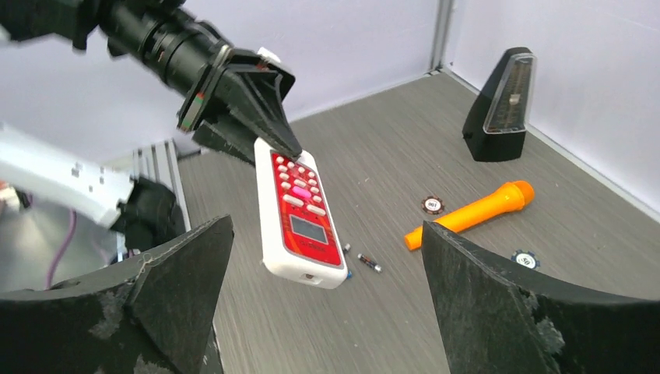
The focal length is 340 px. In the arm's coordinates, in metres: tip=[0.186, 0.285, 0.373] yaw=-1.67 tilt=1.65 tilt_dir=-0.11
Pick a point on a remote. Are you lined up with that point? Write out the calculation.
Remote: pixel (303, 255)
Spot straight below the gripper: below the picture
Gap right in the picture ≈ -0.015 m
Gap up in the picture ≈ 0.012 m
Picture right, in the arm's axes = (cos(yaw), sin(yaw)) = (cos(-1.67), sin(-1.67)) = (-0.099, -0.995)
Picture up, in the arm's axes = (-sin(yaw), cos(yaw)) = (0.995, -0.099)
Move = gap right * picture right + gap up * picture up = -0.015 * (-0.099, -0.995) + 0.012 * (0.995, -0.099) = (0.013, 0.014) m
Target = tip + move = (0.186, 0.285) + (0.013, 0.014) = (0.199, 0.299) m
Distance to move = sqrt(0.013^2 + 0.014^2) = 0.019 m
Lined up (within 0.02 m)? 0.019 < 0.02, so yes
